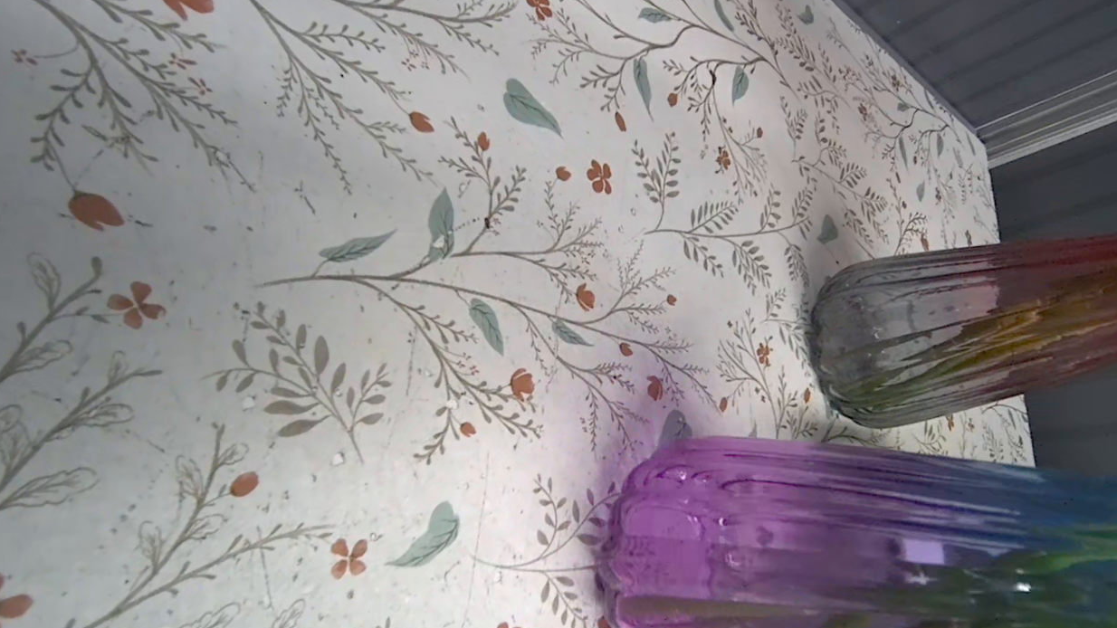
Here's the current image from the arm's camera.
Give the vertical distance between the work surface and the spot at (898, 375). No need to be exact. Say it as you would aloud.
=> Fifty-one millimetres.
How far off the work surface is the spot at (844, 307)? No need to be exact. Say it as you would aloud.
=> Twenty-seven millimetres.
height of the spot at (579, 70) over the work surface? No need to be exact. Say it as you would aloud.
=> Zero millimetres.
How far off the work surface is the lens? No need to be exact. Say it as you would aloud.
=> Two hundred nine millimetres.
